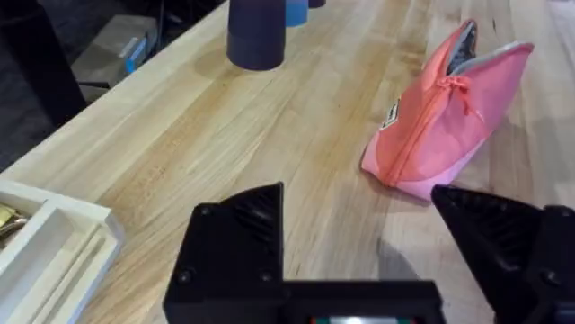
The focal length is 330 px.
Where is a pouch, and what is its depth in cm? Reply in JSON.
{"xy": [449, 113], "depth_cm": 26.6}
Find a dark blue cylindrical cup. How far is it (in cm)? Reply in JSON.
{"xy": [256, 31], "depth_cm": 37.7}
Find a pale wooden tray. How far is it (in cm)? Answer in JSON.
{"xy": [53, 238], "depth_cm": 22.1}
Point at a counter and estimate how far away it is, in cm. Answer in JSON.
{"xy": [225, 153], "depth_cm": 31.8}
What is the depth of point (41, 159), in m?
0.290
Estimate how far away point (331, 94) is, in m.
0.396
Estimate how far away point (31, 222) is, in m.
0.208
